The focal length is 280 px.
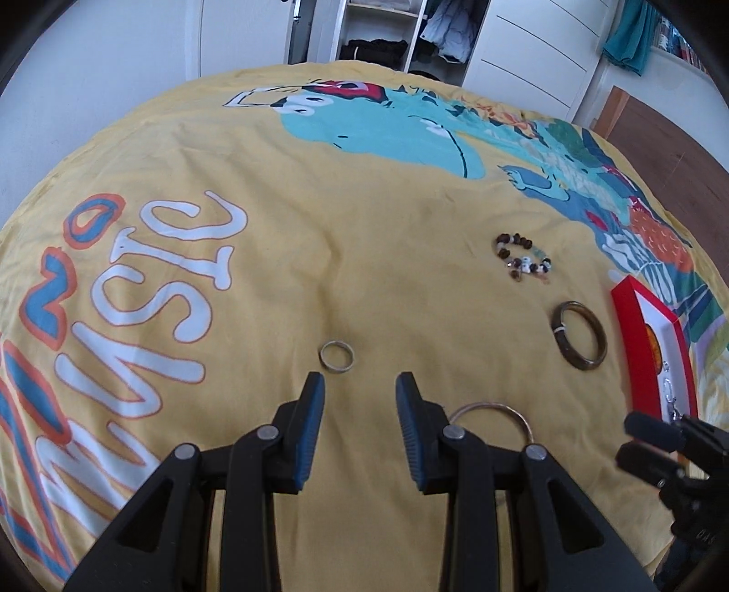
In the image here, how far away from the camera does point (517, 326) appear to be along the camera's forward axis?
203 mm

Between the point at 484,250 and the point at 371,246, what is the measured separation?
0.113 metres

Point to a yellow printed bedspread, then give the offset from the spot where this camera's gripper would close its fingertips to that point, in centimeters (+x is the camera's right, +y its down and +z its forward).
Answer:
(364, 218), offset (0.4, -11.1, 10.3)

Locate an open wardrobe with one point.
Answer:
(387, 36)

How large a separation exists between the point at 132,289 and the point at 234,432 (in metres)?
0.126

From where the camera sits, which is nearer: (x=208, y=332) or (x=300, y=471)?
(x=300, y=471)

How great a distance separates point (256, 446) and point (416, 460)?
4.7 cm

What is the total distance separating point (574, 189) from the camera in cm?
43.2

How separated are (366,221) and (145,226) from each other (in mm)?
199

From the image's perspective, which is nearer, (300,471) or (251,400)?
(300,471)

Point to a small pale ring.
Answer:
[337,357]

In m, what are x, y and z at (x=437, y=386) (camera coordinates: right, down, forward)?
(0.047, 0.050, 0.165)

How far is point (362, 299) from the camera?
0.623 ft

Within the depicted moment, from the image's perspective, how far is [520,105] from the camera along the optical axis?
3.406ft

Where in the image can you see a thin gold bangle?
(492,412)

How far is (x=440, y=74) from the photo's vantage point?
130.0 centimetres

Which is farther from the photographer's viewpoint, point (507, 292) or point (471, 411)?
point (507, 292)

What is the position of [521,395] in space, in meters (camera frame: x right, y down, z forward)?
(0.115, 0.063, 0.170)

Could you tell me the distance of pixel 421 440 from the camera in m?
0.076

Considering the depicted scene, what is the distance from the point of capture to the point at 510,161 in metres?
0.402

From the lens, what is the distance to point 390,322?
0.185 m
